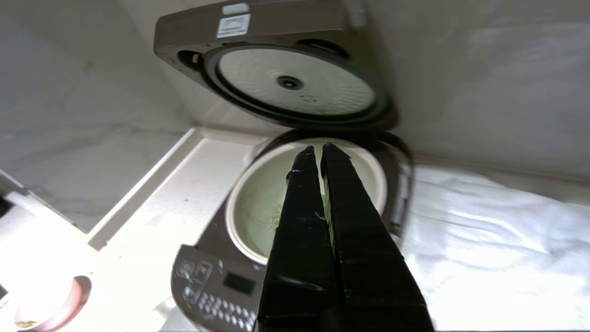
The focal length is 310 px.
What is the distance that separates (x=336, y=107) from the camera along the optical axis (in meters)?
0.44

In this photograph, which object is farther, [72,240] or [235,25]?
[72,240]

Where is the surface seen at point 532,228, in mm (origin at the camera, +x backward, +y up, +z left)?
(-466, -94, -360)

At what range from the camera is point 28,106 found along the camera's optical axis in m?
0.61

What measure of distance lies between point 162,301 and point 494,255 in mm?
590

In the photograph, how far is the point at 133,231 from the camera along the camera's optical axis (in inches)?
30.15

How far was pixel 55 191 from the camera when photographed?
673mm

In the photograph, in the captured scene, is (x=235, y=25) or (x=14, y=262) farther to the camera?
(x=14, y=262)

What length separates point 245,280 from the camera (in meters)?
0.36

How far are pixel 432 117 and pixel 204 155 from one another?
61.3cm

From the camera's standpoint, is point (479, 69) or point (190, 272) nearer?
point (190, 272)

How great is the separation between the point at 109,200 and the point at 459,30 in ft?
2.67

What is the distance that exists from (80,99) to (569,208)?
0.94 meters

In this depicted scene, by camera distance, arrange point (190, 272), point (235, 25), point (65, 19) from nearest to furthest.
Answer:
point (235, 25), point (190, 272), point (65, 19)

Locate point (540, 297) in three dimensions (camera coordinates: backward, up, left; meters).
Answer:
(-0.410, -0.176, -0.328)

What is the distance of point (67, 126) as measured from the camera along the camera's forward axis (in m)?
0.68

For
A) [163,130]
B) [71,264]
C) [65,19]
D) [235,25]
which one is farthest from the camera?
[163,130]

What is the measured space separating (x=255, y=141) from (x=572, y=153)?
0.65 meters

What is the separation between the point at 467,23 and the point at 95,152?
2.565 ft

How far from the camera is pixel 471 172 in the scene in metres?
0.56

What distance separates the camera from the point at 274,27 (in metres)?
0.29

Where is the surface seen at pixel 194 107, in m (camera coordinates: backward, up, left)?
(-0.900, 0.168, 0.288)

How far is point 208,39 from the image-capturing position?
0.33 metres
